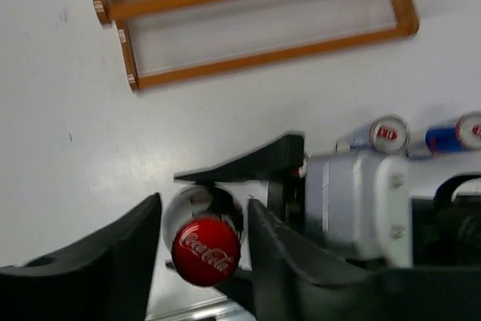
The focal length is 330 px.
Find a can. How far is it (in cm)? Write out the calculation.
Location: (460, 134)
Endpoints: (443, 122), (447, 154)
Size in the image = sqrt((447 - 443)^2 + (154 - 122)^2) = 32 px
Physical size: about 4.4 cm
Distance from the camera = focal length * physical size / size in the image = 330 * 4.4 / 32 = 45.4 cm
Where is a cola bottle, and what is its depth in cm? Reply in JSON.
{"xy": [203, 223], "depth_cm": 12.6}
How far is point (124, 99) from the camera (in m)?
0.546
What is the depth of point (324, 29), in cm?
56.6
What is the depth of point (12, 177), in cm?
52.9
